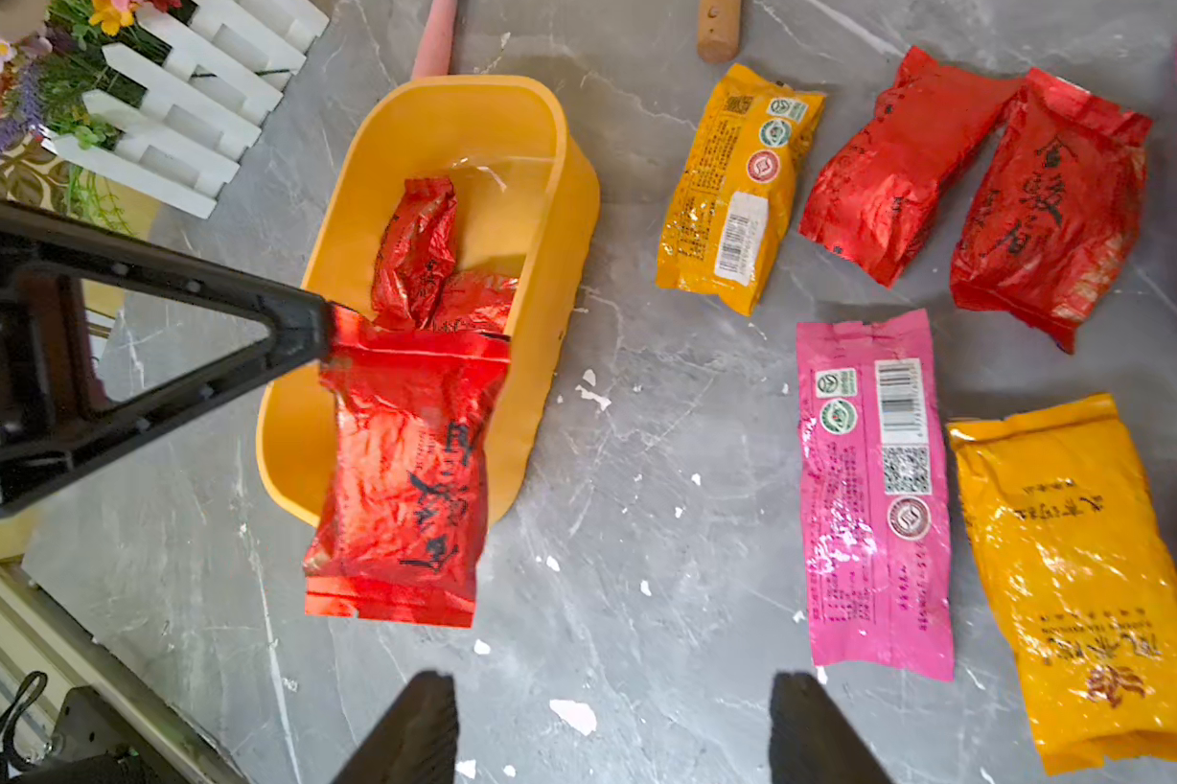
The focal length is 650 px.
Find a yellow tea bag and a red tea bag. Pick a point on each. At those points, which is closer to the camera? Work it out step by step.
Yellow tea bag: pixel (1075, 564), depth ≈ 21.9 cm
Red tea bag: pixel (871, 208), depth ≈ 29.2 cm
Compare the depths: 21.9 < 29.2
Answer: yellow tea bag
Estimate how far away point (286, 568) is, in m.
0.431
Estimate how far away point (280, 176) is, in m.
0.545
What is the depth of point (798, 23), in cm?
35.9
